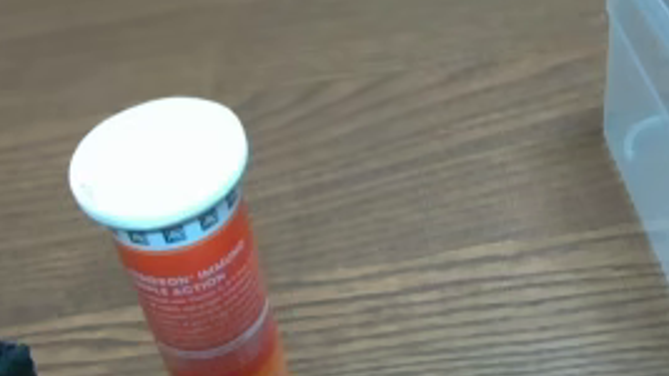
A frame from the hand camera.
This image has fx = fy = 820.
**Question:** Okay, the spot at pixel (304,33) versus the spot at pixel (444,309): which one's closer to the camera? Answer in a sentence.
**Answer:** That's the spot at pixel (444,309).

**Question:** Estimate the true distance between the spot at pixel (444,309) and the spot at pixel (342,16). No need to be exact. Tell me briefly.
**Answer:** Estimated: 20 centimetres.

**Question:** How far is the spot at pixel (612,349) from where the picture was taken? No need to be exact. Tell me briefly.
**Answer:** 27 centimetres or so.

**Question:** Which is closer: the spot at pixel (492,11), the spot at pixel (214,244)? Tell me briefly.
**Answer:** Closer: the spot at pixel (214,244)

